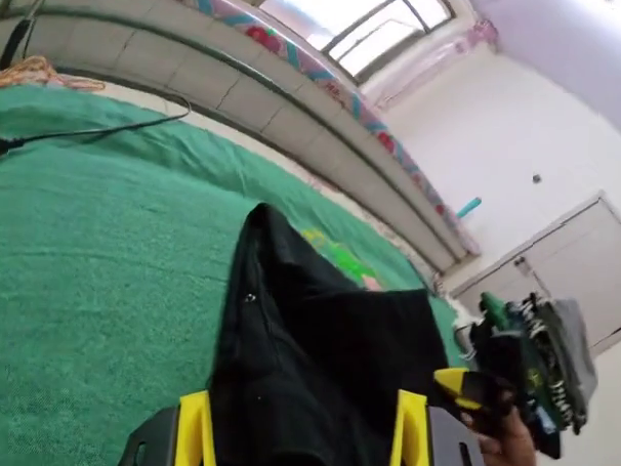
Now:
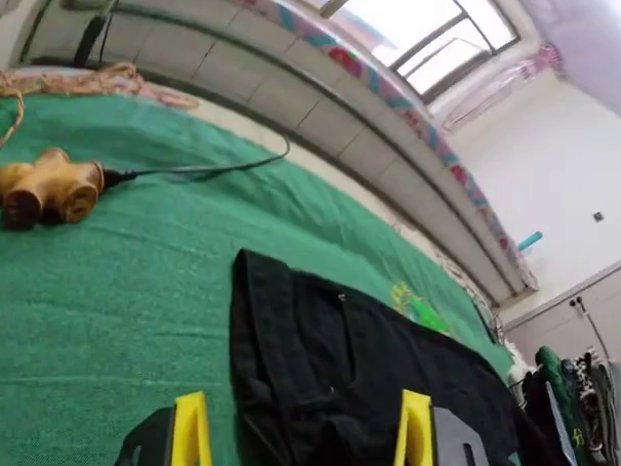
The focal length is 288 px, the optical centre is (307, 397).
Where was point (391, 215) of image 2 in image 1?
[311, 178]
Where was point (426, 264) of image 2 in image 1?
[348, 217]
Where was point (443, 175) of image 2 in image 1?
[370, 144]
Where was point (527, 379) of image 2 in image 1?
[473, 329]
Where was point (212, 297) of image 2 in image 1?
[72, 223]
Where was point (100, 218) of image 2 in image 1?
out of view
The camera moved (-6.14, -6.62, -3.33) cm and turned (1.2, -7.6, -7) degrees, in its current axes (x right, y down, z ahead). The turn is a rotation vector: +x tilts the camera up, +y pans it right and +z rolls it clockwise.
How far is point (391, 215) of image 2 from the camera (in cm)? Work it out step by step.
Match in image 1: (311, 178)
Lens distortion: too large to triangulate
Depth ≈ 67.6 cm
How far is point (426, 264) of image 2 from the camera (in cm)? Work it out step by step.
Match in image 1: (348, 217)
Lens distortion: too large to triangulate
Depth ≈ 59.4 cm
